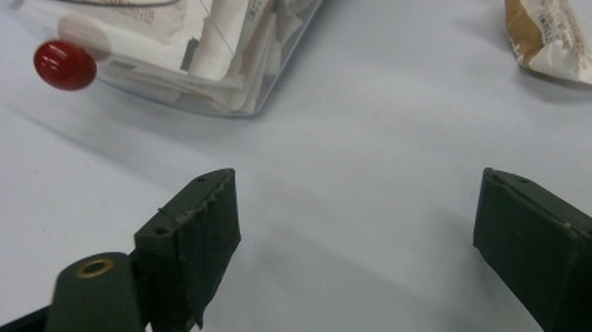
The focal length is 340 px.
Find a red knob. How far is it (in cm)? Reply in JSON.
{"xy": [66, 68], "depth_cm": 11.3}
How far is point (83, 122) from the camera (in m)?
0.148
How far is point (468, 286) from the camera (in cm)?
10.5
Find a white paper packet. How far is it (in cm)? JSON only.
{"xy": [557, 51], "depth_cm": 12.4}
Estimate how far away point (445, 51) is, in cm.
15.0
